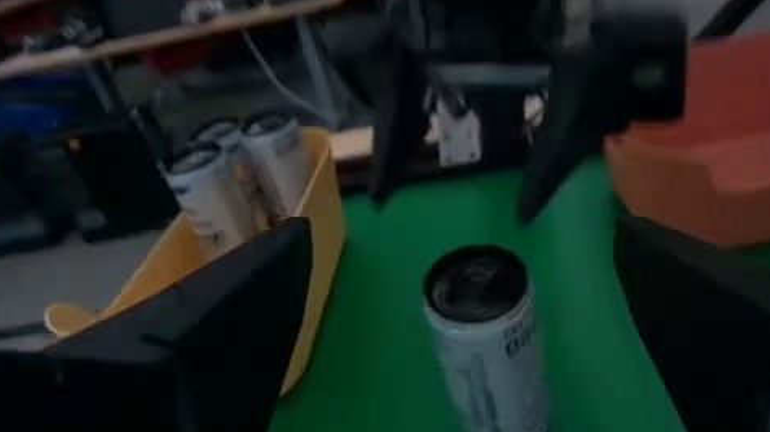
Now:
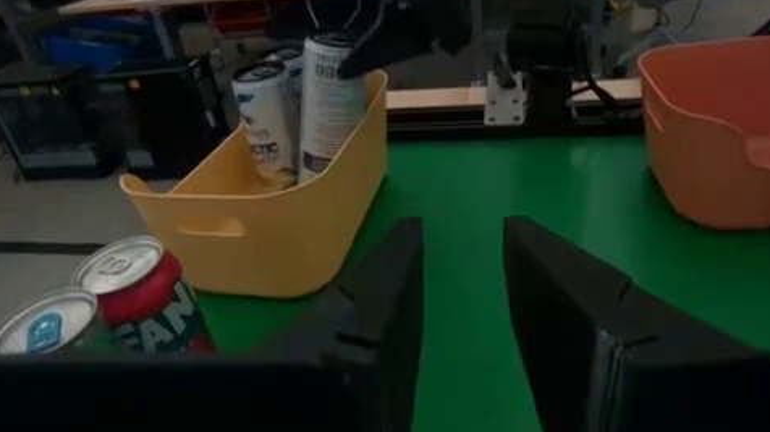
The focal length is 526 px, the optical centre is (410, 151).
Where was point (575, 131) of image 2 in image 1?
[533, 159]
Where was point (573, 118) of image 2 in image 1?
[530, 147]
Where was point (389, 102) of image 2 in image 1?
[335, 152]
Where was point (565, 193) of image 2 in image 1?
[535, 232]
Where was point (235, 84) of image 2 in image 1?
[168, 178]
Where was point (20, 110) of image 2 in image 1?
out of view
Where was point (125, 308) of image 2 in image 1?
out of view
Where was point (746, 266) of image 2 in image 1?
hidden
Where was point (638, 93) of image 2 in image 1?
hidden
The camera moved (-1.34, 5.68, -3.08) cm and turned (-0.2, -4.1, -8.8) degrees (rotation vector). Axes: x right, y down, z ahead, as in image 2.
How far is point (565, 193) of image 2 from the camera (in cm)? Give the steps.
Match in image 1: (535, 232)
Lens distortion: small
Corrected for the turn = (535, 232) rotated by (0.2, 4.1, 8.8) degrees = (561, 253)
Parallax in y = 253 - 193 = 60 px
Pixels from centre = 253 - 151 = 102 px
Depth = (focal length * move down - pixels from centre * move ahead) / parallax = (526 * 5.68 - 102 * (-3.08)) / 60 = (2987.68 - (-314.16)) / 60 = 3301.84 / 60 = 55.0 cm
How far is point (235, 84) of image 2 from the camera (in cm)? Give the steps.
Match in image 1: (168, 178)
Lens distortion: small
Corrected for the turn = (168, 178) rotated by (0.2, 4.1, 8.8) degrees = (211, 142)
Parallax in y = 142 - 84 = 58 px
Pixels from centre = 142 - 151 = -9 px
Depth = (focal length * move down - pixels from centre * move ahead) / parallax = (526 * 5.68 - (-9) * (-3.08)) / 58 = (2987.68 - 27.72) / 58 = 2959.96 / 58 = 51.0 cm
